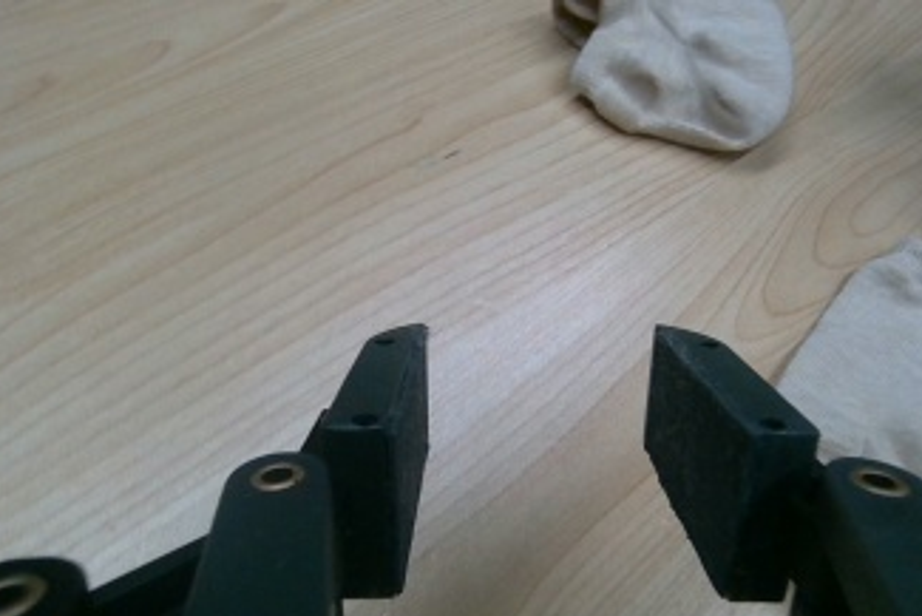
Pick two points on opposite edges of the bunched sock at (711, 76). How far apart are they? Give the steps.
Actual size ≈ 7.7 cm
Endpoints: (571, 76), (792, 76)
Size in pixels = 792 − 571 = 221 px
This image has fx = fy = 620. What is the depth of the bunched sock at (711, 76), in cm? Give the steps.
Depth = focal length × actual size ÷ size in pixels = 620 × 7.7 ÷ 221 = 21.6 cm
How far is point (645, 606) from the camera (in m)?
0.132
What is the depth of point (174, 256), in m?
0.176
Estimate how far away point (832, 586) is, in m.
0.066
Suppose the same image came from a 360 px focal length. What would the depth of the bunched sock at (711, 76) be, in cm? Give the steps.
Depth = focal length × actual size ÷ size in pixels = 360 × 7.7 ÷ 221 = 12.5 cm
